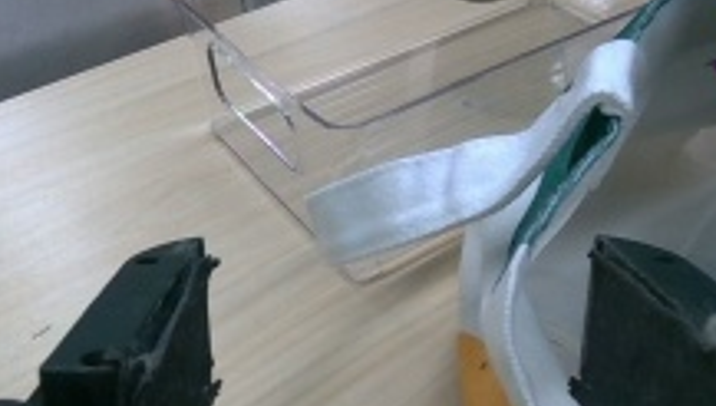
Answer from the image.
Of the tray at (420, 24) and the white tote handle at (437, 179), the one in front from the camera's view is the white tote handle.
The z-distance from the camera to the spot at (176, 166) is 0.377 m.
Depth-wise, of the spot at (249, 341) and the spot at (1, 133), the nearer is the spot at (249, 341).
